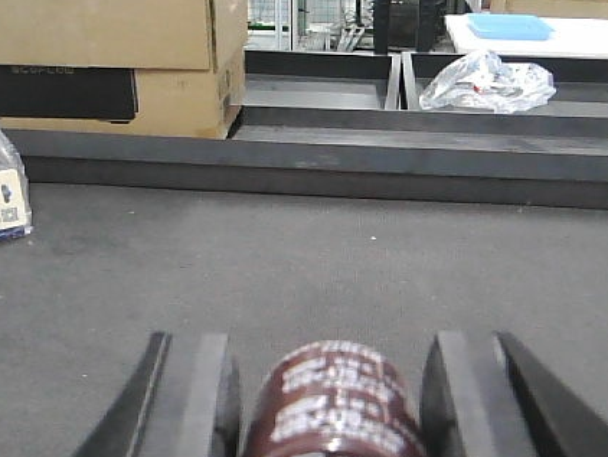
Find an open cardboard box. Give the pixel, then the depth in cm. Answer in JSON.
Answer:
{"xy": [71, 26], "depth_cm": 88.9}

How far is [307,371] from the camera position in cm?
11.2

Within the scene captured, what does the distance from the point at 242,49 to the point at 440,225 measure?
42.5cm

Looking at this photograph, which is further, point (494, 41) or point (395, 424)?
point (494, 41)

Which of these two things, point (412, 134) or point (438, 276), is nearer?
point (438, 276)

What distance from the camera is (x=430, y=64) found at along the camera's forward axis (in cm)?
163.5

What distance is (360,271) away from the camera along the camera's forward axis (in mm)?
768

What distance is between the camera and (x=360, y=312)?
70.1 centimetres

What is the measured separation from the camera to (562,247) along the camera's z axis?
81.0cm

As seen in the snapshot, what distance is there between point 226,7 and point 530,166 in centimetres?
45.1

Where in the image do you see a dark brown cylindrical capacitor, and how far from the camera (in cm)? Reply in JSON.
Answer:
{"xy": [337, 444], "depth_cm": 9.2}

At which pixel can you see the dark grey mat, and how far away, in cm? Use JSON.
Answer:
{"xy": [517, 271], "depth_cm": 76.5}

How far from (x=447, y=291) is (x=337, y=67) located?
41.83 inches

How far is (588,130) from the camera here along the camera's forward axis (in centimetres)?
107.1

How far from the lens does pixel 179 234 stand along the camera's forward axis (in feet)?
2.770

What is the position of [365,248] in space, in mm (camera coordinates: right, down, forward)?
(70, 23, 811)

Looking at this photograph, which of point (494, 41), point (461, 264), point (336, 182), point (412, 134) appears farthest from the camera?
point (494, 41)

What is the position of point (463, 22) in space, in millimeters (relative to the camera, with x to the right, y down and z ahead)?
(466, -604, 2050)

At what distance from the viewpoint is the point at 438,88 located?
149.3 centimetres

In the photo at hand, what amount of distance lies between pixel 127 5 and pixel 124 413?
859 mm
